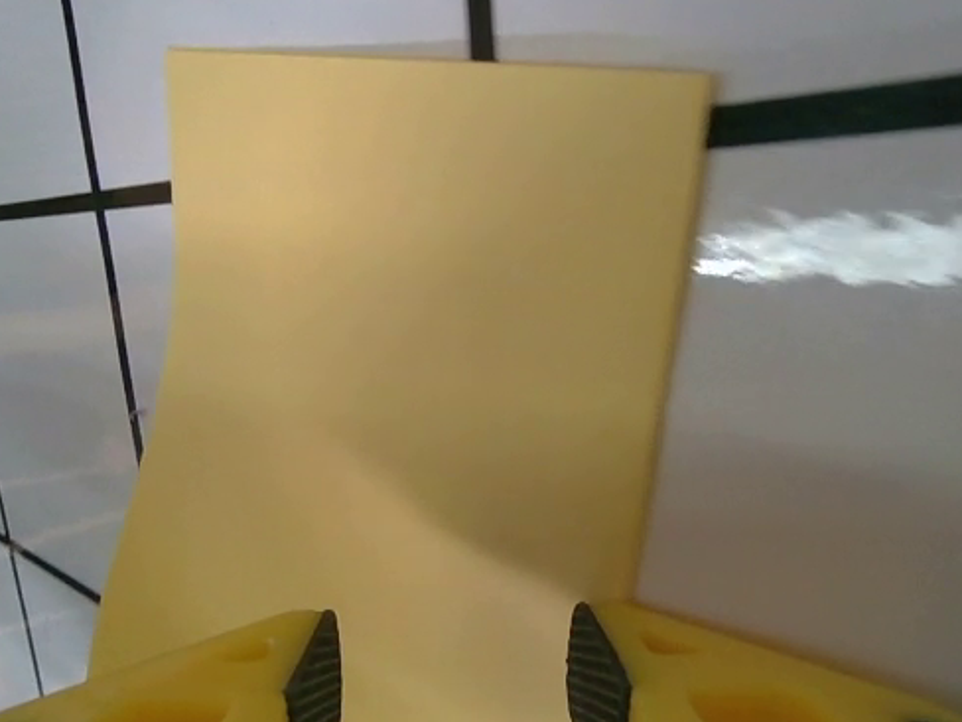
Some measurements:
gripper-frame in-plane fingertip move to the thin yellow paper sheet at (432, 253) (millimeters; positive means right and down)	-3, -40
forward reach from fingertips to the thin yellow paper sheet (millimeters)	27
